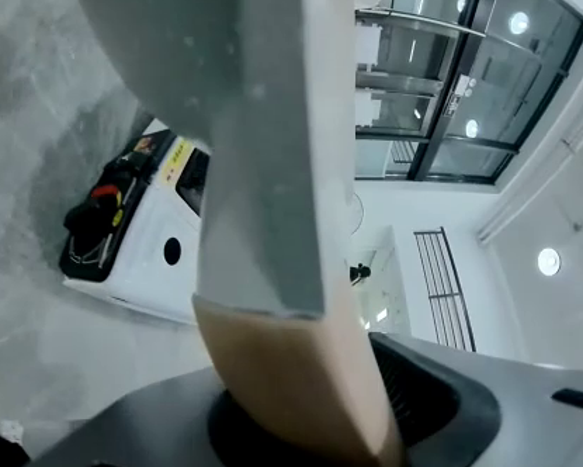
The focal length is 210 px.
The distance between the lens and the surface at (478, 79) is 1.74 m.
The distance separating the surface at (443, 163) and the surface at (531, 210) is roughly 2.07 m.
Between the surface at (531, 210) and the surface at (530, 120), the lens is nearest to the surface at (530, 120).
